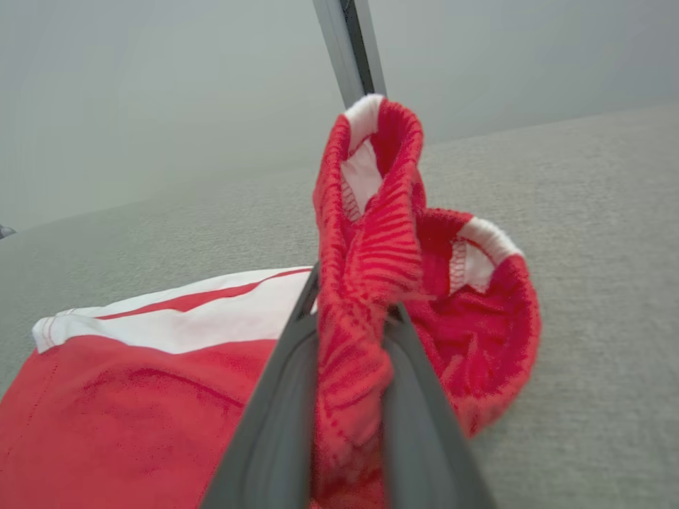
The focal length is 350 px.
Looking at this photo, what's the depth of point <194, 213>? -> 0.327 m or so.
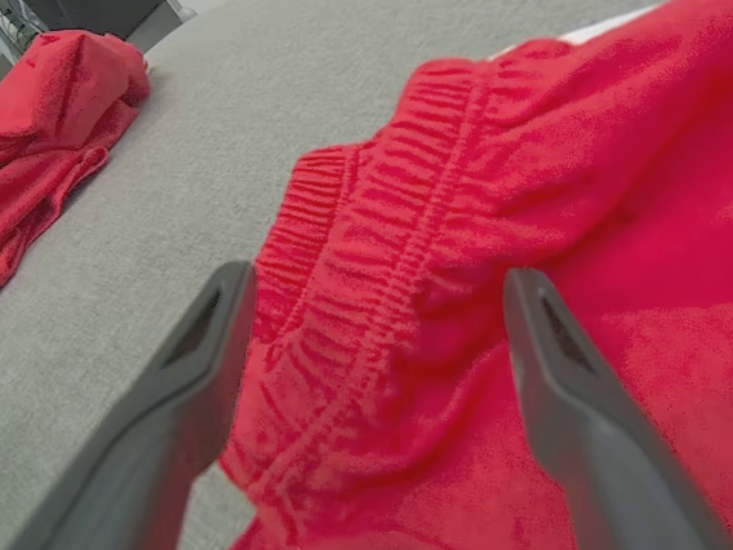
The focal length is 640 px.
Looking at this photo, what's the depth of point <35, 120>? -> 0.332 m or so.
